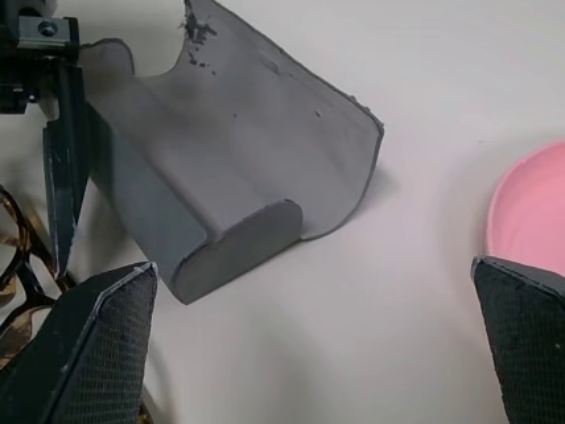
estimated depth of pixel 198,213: 19.1 cm.
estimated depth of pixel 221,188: 20.6 cm.
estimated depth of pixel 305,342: 19.3 cm.
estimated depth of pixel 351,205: 23.5 cm.
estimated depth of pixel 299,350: 19.0 cm.
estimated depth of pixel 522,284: 8.5 cm.
